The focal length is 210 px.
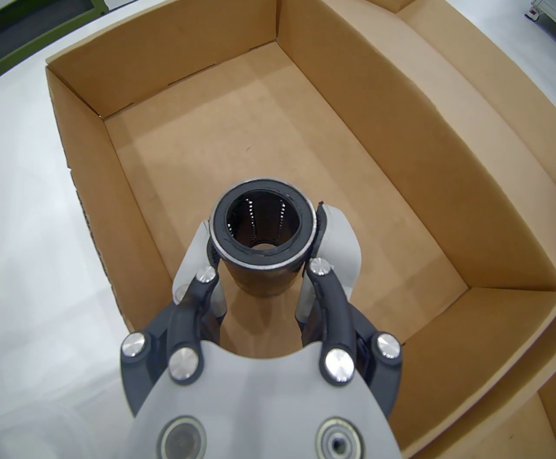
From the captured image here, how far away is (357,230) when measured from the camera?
16.8 centimetres

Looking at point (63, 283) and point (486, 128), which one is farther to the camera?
point (63, 283)

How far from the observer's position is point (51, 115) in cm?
20.9

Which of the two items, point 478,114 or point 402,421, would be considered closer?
point 402,421

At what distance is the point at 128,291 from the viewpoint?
108mm

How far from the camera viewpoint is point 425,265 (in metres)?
0.160

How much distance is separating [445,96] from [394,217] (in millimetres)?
93

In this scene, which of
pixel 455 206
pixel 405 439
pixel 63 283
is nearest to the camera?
pixel 405 439

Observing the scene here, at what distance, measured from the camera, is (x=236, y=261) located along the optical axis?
0.092 meters

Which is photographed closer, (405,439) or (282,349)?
(405,439)

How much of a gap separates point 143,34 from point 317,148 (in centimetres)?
17.1

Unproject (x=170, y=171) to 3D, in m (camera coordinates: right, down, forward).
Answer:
(-0.088, -0.046, 0.186)

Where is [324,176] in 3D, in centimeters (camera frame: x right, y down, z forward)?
(4.9, -4.0, 18.0)

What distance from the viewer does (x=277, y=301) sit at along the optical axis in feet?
0.513

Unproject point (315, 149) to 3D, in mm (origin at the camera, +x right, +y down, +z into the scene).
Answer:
(42, -66, 186)

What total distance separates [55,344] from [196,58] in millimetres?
279

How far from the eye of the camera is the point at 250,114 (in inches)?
7.76

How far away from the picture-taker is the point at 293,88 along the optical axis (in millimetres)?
203

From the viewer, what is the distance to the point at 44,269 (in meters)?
0.170

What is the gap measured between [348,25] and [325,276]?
0.179m

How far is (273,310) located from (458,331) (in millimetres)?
124

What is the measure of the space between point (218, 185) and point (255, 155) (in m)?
0.043

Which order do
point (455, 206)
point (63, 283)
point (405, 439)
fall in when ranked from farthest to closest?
point (63, 283) → point (455, 206) → point (405, 439)
